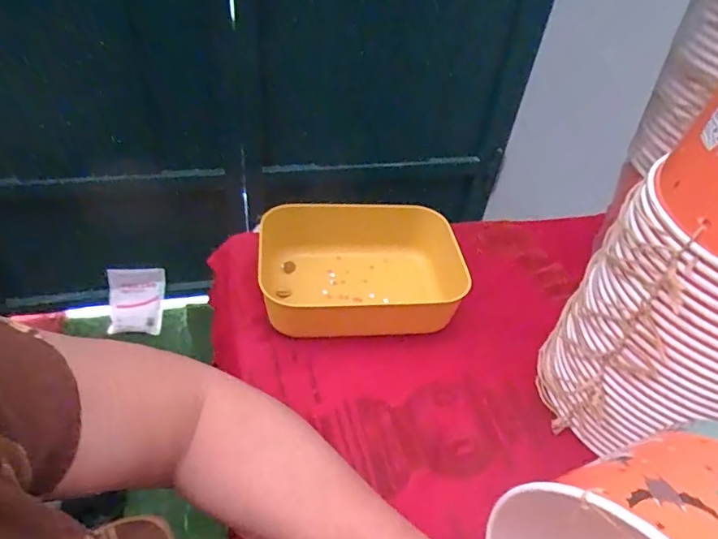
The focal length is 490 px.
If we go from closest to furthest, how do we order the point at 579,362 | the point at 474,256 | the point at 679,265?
1. the point at 679,265
2. the point at 579,362
3. the point at 474,256

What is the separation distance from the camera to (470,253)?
56.1cm

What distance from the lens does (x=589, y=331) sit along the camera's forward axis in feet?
1.234

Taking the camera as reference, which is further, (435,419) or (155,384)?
(435,419)

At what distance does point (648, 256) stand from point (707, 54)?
0.215 m

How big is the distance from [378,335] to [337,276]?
0.305 ft

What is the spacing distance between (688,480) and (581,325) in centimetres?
15.7

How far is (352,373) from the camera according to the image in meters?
0.427

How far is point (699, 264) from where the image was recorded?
0.283 m

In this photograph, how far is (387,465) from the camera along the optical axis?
378 mm

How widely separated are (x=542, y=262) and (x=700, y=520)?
37.5 cm

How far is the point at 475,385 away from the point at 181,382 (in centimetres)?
25.0

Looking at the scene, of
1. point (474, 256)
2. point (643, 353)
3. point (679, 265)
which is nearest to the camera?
point (679, 265)

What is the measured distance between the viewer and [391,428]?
15.71 inches

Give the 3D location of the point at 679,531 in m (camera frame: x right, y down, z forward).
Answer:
(0.138, 0.113, 0.214)

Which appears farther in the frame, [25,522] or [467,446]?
[467,446]

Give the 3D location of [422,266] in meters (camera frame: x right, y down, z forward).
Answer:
(0.072, -0.003, 0.555)

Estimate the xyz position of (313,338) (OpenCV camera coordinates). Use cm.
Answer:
(-4.1, 6.3, 45.2)

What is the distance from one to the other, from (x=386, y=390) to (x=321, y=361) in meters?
0.062

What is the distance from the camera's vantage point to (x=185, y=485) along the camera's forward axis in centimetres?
30.7

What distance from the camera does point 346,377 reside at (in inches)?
16.69

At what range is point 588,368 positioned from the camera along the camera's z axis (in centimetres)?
37.9
